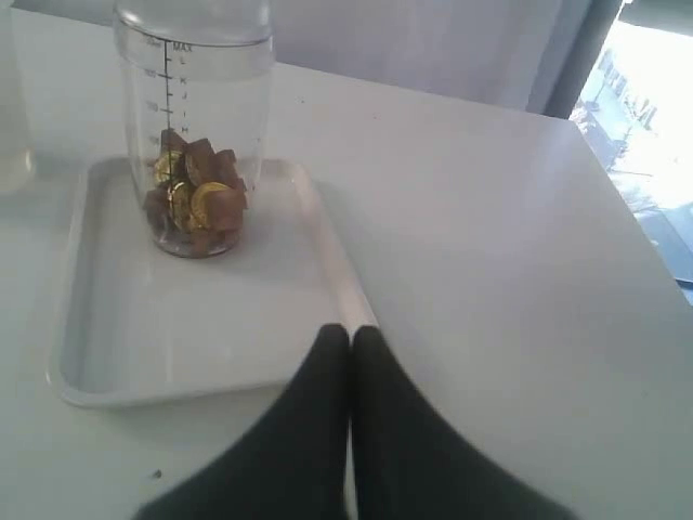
Q1. Is it the point at (x=423, y=471) or the measuring cup near (x=196, y=130) that's closer to the camera?
Options: the point at (x=423, y=471) | the measuring cup near (x=196, y=130)
A1. the point at (x=423, y=471)

Q2. Is it the point at (x=282, y=362) or the point at (x=563, y=239) that's closer to the camera?
Options: the point at (x=563, y=239) | the point at (x=282, y=362)
A2. the point at (x=282, y=362)

Q3. How far from the camera would you say the tray near (x=118, y=325) is?
Options: 12.8 inches | 9.1 inches | 4.5 inches | 6.4 inches
A3. 12.8 inches

Q4. What's the depth to the point at (x=43, y=333)?
Options: 21.5 inches | 12.4 inches | 65.4 inches | 37.5 inches
A4. 12.4 inches

Q5. Give me the depth of the point at (x=159, y=148).
Options: 12.4 inches | 17.5 inches | 24.8 inches
A5. 12.4 inches

Q6. What's the length of the vector from the point at (x=423, y=471) to the point at (x=155, y=426)?
Options: 9.6 inches | 6.1 inches
A6. 9.6 inches

Q7. What distance is the point at (x=155, y=426) from the camera at?
Options: 6.5 inches | 10.8 inches
A7. 10.8 inches

